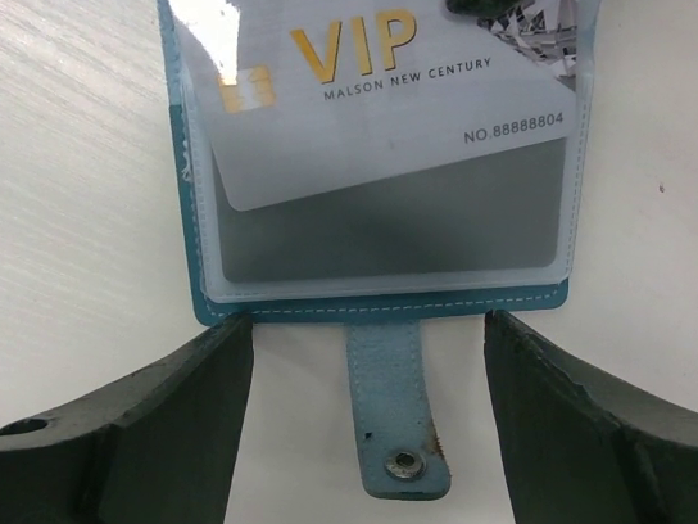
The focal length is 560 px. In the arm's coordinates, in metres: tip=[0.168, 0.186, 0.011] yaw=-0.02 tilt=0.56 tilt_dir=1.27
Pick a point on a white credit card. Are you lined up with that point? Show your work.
White credit card: pixel (358, 85)
Where the gripper would land: (366, 318)
Error right in the image: about -0.002 m
Error up in the image: about 0.060 m
Image right, in the arm's axes = (cos(yaw), sin(yaw)) = (cos(-0.02), sin(-0.02)) = (1.000, -0.020)
Image up, in the arm's axes = (-sin(yaw), cos(yaw)) = (0.020, 1.000)
Move = error right * image right + error up * image up = -0.002 * (1.000, -0.020) + 0.060 * (0.020, 1.000) = (-0.001, 0.060) m
New position = tip + move = (0.168, 0.186) + (-0.001, 0.060) = (0.167, 0.246) m
Length of the move = sqrt((-0.001)^2 + 0.060^2) = 0.060 m
Lined up (within 0.02 m)? 0.060 >= 0.02, so no
